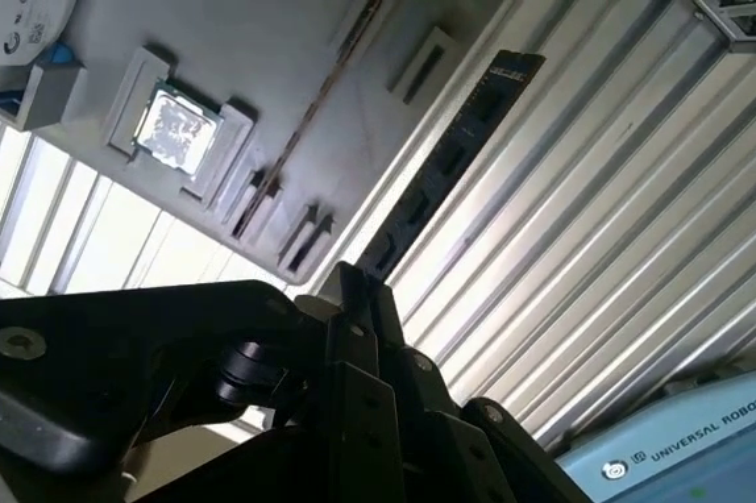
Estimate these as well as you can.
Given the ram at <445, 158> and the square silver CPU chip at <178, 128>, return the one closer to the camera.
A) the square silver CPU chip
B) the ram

B

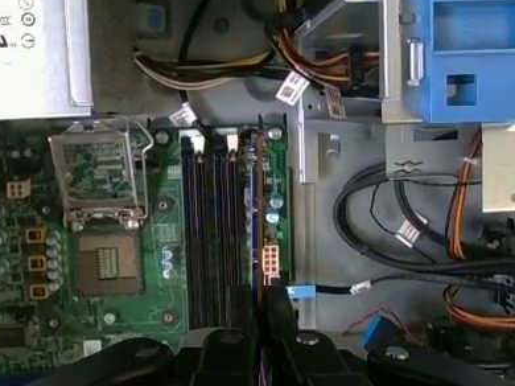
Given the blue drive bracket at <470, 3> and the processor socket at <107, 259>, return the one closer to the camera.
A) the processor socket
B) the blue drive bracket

B

